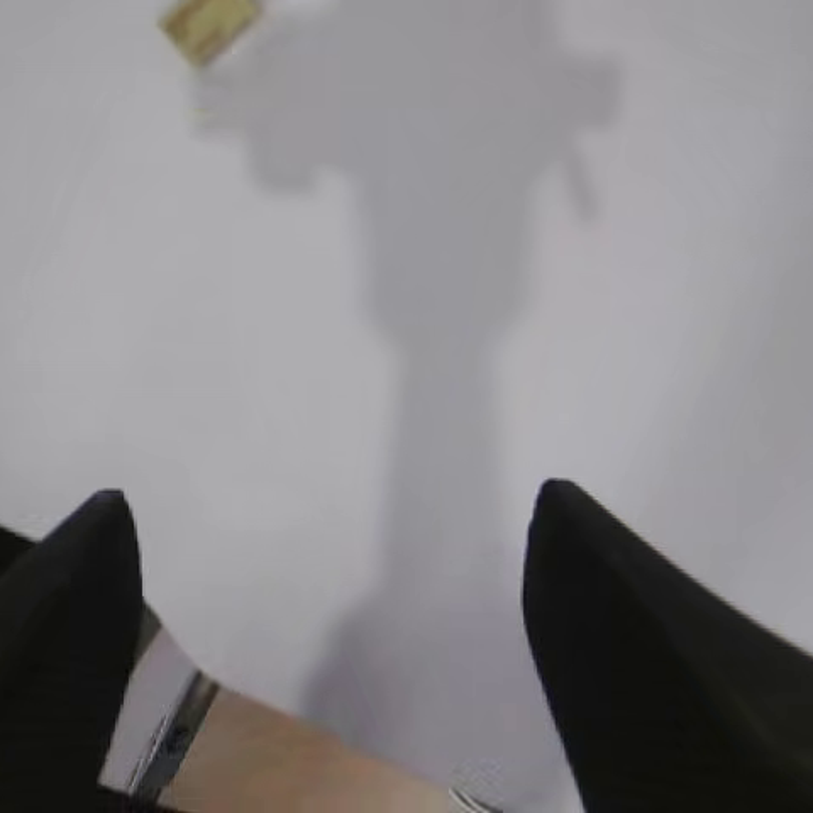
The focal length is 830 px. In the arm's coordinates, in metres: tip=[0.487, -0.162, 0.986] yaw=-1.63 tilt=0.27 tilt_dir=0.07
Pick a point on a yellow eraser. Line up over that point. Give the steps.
Yellow eraser: at (202, 26)
Where the gripper would land: (343, 356)
Gap right in the image ≈ -0.049 m
Gap up in the image ≈ 0.118 m
Image right, in the arm's axes = (cos(yaw), sin(yaw)) = (cos(-1.63), sin(-1.63)) = (-0.059, -0.998)
Image up, in the arm's axes = (-sin(yaw), cos(yaw)) = (0.998, -0.059)
Move = gap right * image right + gap up * image up = -0.049 * (-0.059, -0.998) + 0.118 * (0.998, -0.059) = (0.121, 0.042) m
Goal = tip + move = (0.487, -0.162) + (0.121, 0.042) = (0.608, -0.120) m
Distance to move = sqrt(0.121^2 + 0.042^2) = 0.128 m
Lined up before moving (within 0.02 m)? 0.128 >= 0.02, so no
